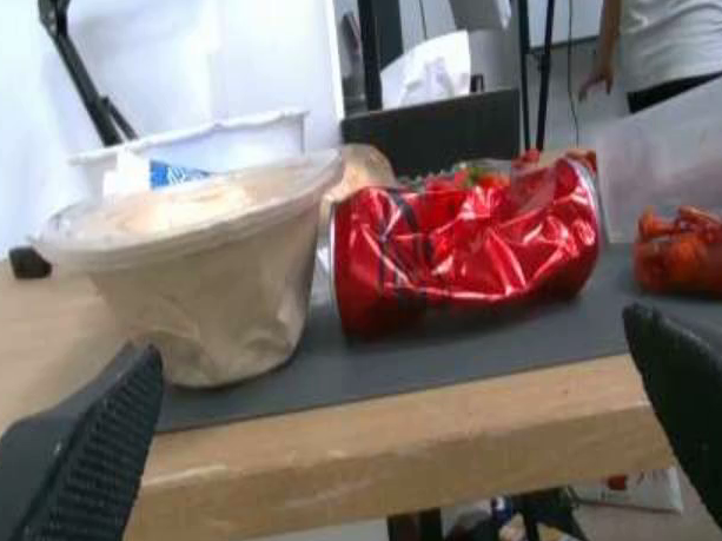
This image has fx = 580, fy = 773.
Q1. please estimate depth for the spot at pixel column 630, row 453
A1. roughly 0.209 meters

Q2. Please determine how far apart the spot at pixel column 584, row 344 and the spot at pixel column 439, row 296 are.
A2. roughly 0.064 meters

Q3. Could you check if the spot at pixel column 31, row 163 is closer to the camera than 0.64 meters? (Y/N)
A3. N

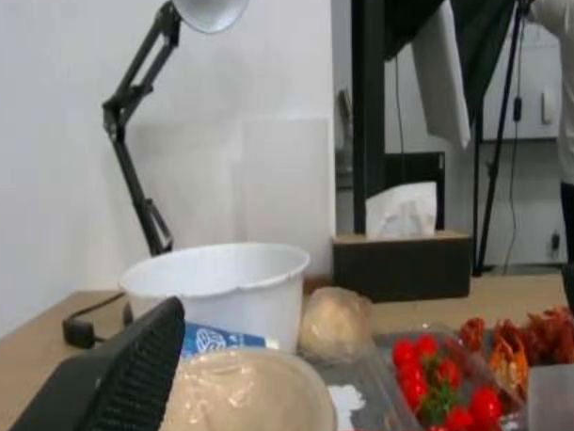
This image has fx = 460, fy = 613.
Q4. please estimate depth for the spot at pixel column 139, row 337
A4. roughly 0.102 meters

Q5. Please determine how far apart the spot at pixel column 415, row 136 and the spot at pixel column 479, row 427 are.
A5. roughly 2.640 meters

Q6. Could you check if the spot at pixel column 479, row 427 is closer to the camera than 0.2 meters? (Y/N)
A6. N

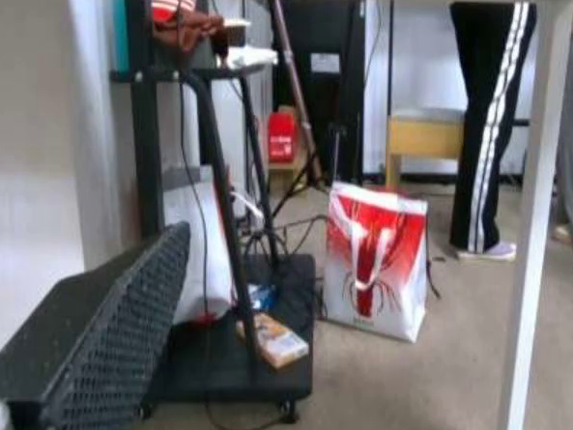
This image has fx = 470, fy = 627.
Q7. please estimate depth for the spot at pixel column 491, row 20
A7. roughly 1.597 meters

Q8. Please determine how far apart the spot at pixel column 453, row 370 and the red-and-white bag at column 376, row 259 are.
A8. roughly 0.301 meters

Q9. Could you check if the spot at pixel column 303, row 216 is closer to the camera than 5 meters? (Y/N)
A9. Y

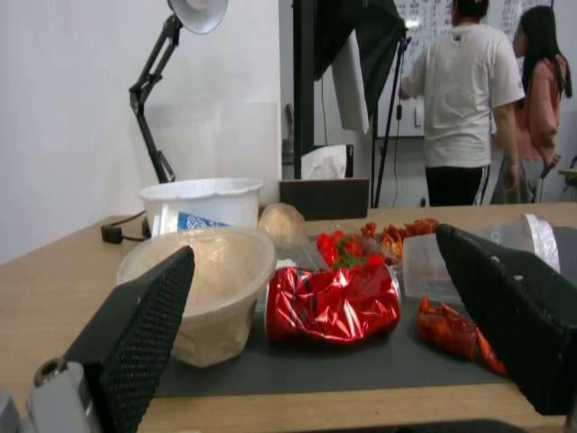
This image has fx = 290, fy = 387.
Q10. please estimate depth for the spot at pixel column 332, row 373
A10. roughly 0.259 meters

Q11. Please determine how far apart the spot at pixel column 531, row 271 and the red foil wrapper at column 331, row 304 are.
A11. roughly 0.222 meters

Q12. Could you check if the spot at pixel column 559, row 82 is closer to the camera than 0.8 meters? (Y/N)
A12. N

